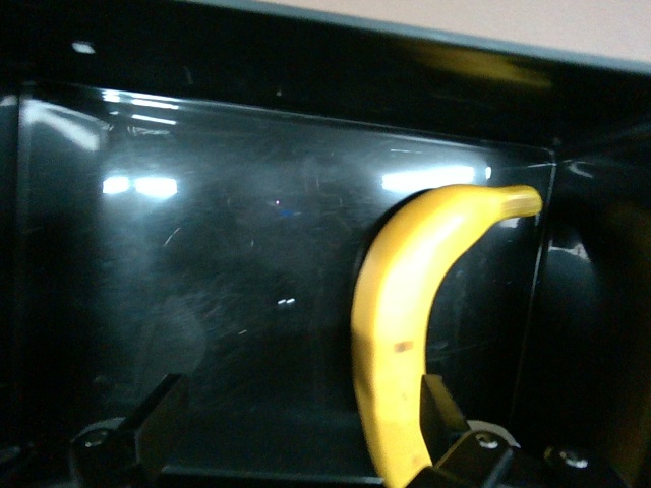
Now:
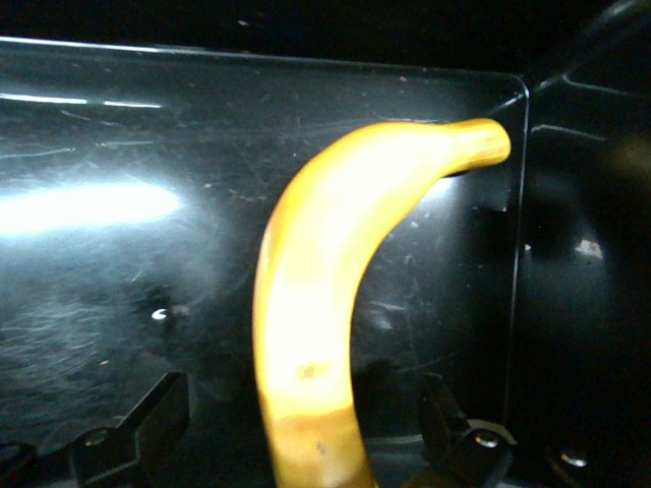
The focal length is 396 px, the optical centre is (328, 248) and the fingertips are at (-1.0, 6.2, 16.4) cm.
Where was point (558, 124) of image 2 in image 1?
[575, 189]
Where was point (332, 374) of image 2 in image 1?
[414, 350]
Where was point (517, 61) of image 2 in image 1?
[553, 144]
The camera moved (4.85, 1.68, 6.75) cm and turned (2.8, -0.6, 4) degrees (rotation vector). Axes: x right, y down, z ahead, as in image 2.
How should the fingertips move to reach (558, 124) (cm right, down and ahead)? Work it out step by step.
In image 1: (575, 189)
Lens distortion: small
Corrected for the turn = (575, 189) rotated by (-2.8, 0.6, -4) degrees = (575, 191)
Disparity in y = 191 - 124 = 67 px
Pixels from centre = 191 - 248 = -57 px
Depth = (focal length × move down - pixels from centre × move ahead) / disparity = (396 × 1.68 - (-57) × 6.75) / 67 = (665.28 - (-384.75)) / 67 = 1050.03 / 67 = 15.7 cm
Right of the camera = (x - centre x) × depth / focal length = (558 - 328) × 15.7 / 396 = 9.1 cm
Down from the camera = (y - centre y) × depth / focal length = (124 - 248) × 15.7 / 396 = -4.9 cm
From the fingertips = (right, down, depth) - fingertips = (9.1, -4.9, 15.7) - (-1.0, 6.2, 16.4) = (10.1, -11.1, -0.7) cm
Between the fingers? no
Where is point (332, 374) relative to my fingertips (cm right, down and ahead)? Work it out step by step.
In image 1: (414, 350)
Lens distortion: small
Corrected for the turn = (414, 350) rotated by (-2.8, 0.6, -4) degrees = (427, 365)
Disparity in x = 427 - 332 = 95 px
Pixels from centre = 427 - 328 = 99 px
Depth = (focal length × move right - pixels from centre × move ahead) / disparity = (396 × 4.85 - 99 × 6.75) / 95 = (1920.6 - 668.25) / 95 = 1252.35 / 95 = 13.2 cm
Right of the camera = (x - centre x) × depth / focal length = (332 - 328) × 13.2 / 396 = 0.1 cm
Down from the camera = (y - centre y) × depth / focal length = (374 - 248) × 13.2 / 396 = 4.2 cm
From the fingertips = (right, down, depth) - fingertips = (0.1, 4.2, 13.2) - (-1.0, 6.2, 16.4) = (1.1, -2.0, -3.2) cm
Between the fingers? no
